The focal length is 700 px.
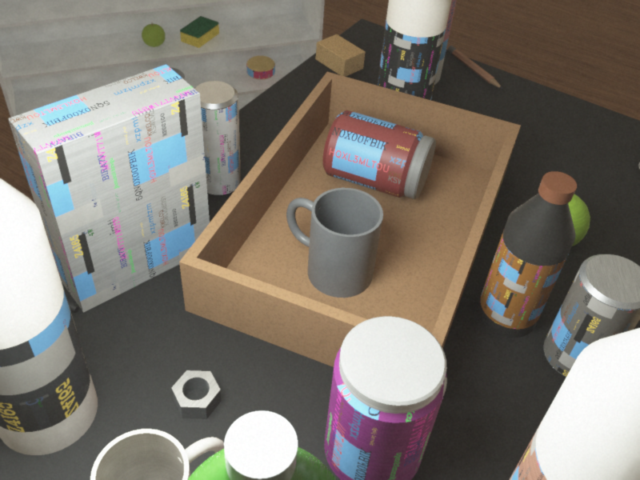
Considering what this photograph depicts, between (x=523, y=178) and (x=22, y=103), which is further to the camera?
(x=22, y=103)

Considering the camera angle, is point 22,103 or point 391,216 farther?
point 22,103

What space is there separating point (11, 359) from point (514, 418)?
0.44 m

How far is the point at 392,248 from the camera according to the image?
802 mm

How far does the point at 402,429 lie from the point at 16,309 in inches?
11.33

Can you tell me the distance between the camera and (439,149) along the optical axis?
920 millimetres

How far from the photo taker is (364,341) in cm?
53.3

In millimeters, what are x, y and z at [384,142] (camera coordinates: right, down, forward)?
(75, -114, 812)

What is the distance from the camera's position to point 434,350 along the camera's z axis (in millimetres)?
530

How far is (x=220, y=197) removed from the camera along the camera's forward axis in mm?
850

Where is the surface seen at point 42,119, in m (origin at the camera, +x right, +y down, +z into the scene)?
(-0.238, -0.104, 0.598)

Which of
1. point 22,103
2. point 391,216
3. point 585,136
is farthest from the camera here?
point 22,103

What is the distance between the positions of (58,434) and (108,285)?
0.558 feet

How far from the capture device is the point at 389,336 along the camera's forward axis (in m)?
0.54

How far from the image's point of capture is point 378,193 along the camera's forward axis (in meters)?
0.87

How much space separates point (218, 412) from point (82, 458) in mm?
122

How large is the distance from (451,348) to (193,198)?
307 millimetres

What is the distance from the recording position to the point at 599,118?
1016 millimetres

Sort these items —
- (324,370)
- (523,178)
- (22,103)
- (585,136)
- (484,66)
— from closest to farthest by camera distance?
(324,370)
(523,178)
(585,136)
(484,66)
(22,103)

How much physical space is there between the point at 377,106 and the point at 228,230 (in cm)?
29.9

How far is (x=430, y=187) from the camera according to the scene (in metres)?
0.88

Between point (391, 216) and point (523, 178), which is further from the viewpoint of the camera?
point (523, 178)

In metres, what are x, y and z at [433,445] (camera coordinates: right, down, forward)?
(0.103, 0.187, 0.634)
